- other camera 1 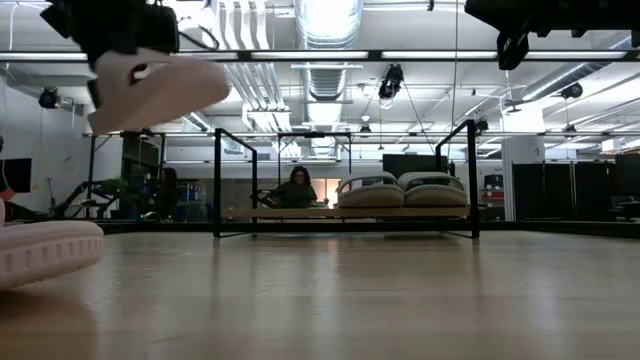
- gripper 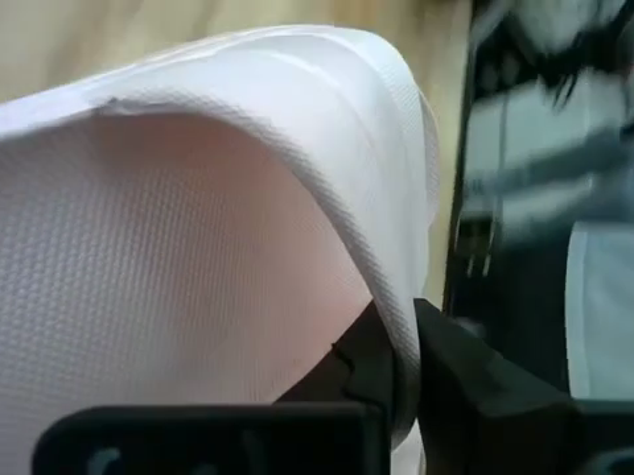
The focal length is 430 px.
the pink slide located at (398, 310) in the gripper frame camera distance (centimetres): 8.1
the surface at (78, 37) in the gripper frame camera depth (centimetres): 25.8
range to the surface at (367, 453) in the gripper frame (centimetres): 3.6
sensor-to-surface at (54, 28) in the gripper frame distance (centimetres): 25.0
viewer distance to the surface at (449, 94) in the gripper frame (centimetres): 54.3
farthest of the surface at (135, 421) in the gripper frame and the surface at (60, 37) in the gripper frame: surface at (60, 37) in the gripper frame
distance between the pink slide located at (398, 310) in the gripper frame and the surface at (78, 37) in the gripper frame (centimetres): 26.5
